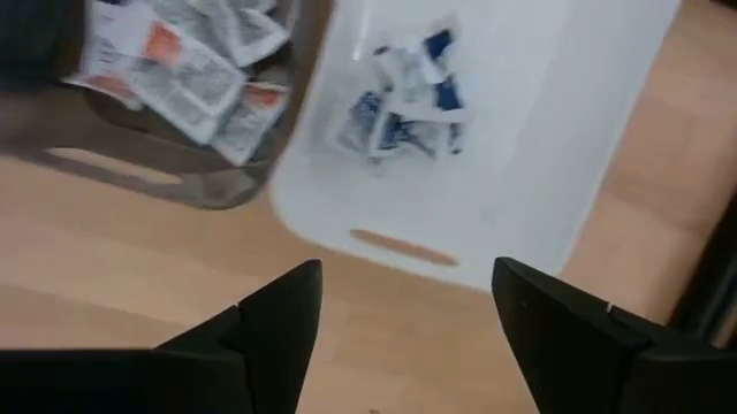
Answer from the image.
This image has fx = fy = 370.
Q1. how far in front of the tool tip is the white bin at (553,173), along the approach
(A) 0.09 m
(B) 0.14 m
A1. B

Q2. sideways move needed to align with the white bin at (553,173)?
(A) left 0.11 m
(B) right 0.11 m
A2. B

